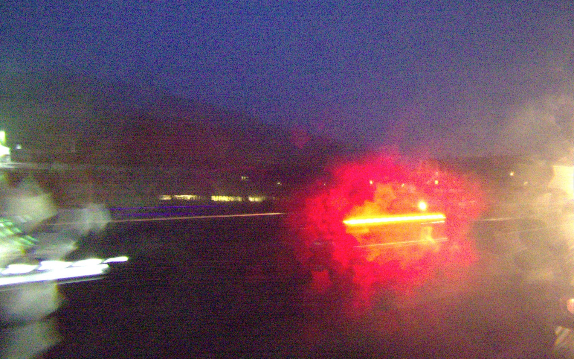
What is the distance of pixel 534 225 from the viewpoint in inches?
432

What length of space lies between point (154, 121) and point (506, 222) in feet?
71.0

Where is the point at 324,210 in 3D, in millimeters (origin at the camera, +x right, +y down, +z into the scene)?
(324, 257, 2710)

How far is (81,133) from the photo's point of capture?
29.7m

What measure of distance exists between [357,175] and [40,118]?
34.0 metres

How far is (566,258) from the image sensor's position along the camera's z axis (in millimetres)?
5977

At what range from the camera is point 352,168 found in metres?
3.38

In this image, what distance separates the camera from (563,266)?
18.1 ft

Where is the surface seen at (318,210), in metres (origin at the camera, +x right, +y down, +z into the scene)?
(0.27, 0.25, 2.69)

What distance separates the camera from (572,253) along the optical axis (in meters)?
6.52

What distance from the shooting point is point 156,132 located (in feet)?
72.3

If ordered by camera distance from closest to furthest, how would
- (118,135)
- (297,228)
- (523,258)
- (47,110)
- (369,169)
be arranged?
(297,228) → (369,169) → (523,258) → (118,135) → (47,110)

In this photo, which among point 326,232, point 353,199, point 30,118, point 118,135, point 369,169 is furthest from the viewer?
point 30,118

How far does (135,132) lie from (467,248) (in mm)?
22343

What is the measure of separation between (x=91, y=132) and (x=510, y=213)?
34633mm

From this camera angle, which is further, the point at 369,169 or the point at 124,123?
the point at 124,123

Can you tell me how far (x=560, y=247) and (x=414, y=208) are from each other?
6072mm

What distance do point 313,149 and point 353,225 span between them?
27.1 meters

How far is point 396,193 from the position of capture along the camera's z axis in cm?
368

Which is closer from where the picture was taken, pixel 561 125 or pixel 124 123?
pixel 124 123

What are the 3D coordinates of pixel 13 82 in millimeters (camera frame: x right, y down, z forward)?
(-1066, -367, 1137)

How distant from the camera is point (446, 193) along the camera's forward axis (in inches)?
1780

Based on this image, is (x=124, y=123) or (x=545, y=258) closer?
(x=545, y=258)
